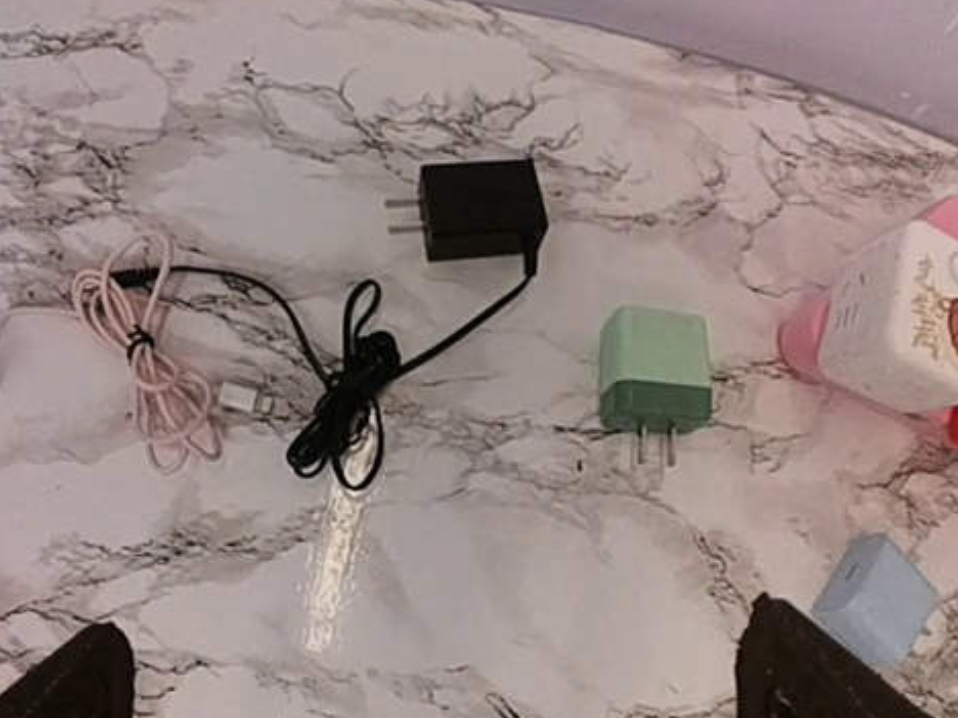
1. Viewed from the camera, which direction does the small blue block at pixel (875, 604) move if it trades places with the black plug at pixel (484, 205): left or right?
left
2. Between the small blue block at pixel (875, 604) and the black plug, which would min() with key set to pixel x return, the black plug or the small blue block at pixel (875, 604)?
the black plug
